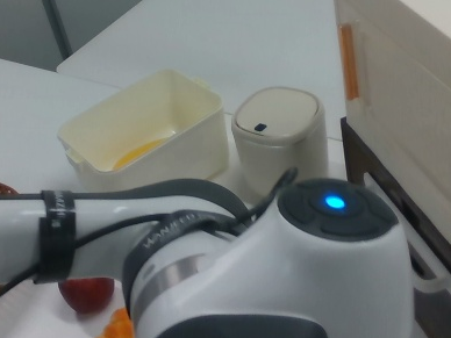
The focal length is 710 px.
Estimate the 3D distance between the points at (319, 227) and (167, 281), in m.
0.100
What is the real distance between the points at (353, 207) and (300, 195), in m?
0.032
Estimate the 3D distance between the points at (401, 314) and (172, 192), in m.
0.175
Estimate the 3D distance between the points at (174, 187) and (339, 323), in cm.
15.8
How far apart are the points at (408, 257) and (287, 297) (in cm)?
7.9
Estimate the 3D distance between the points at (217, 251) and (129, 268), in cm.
7.2
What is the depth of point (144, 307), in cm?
43.3
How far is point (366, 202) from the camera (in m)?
0.423
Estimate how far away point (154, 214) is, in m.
0.495
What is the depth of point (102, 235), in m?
0.498
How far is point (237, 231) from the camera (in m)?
0.482
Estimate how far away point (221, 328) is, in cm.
39.8
